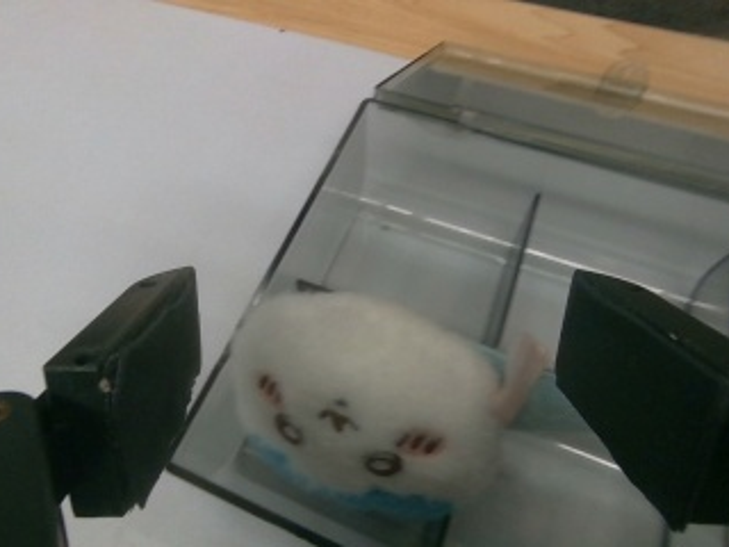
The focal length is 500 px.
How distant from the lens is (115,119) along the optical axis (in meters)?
0.217

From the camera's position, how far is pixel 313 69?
0.773 feet

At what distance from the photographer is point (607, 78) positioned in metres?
0.250

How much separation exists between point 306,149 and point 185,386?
14.4 centimetres

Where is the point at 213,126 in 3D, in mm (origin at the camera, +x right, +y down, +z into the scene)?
(-67, -65, 216)

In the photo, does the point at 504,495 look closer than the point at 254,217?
Yes

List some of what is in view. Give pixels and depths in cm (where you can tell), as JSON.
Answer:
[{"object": "small white plush toy", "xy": [372, 399]}, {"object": "wooden strip", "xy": [552, 44], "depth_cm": 27.7}, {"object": "box", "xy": [440, 215], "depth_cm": 18.8}]

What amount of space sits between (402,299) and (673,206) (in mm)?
88

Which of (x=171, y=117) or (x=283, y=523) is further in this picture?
(x=171, y=117)

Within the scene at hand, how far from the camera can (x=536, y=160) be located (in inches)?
6.28

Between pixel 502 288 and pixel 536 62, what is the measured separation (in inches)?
6.23

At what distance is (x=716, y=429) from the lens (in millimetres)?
72

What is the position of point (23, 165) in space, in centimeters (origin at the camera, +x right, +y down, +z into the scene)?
(-14.7, -4.7, 20.3)

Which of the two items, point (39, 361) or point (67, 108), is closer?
point (39, 361)

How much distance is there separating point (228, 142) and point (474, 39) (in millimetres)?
156

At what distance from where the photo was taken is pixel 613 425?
92 mm

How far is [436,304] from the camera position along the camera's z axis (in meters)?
0.173

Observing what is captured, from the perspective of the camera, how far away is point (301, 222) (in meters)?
0.134
